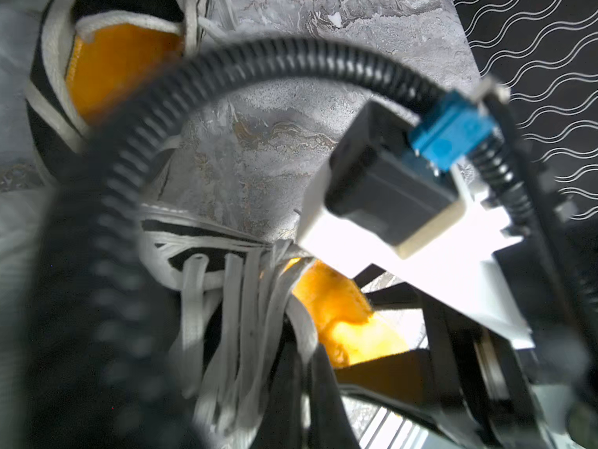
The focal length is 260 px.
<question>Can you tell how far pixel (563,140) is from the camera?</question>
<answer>Estimated at 45.3 cm.</answer>
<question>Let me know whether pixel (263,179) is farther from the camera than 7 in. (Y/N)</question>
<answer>Y</answer>
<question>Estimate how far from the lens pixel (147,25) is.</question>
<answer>Its depth is about 14.9 cm.</answer>
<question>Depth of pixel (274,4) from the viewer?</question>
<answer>Maybe 27.1 cm.</answer>
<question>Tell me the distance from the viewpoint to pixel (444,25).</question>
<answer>Looks like 41.3 cm.</answer>
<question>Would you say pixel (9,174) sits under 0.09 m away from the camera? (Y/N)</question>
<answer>N</answer>
